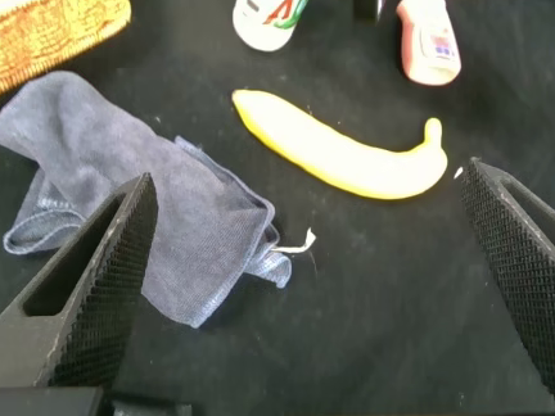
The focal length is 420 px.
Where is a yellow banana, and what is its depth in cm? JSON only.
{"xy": [337, 145], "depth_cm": 30.4}
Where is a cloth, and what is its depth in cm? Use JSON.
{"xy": [189, 215], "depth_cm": 23.3}
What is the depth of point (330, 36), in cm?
39.2
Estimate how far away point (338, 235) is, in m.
0.311
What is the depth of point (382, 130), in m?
0.364
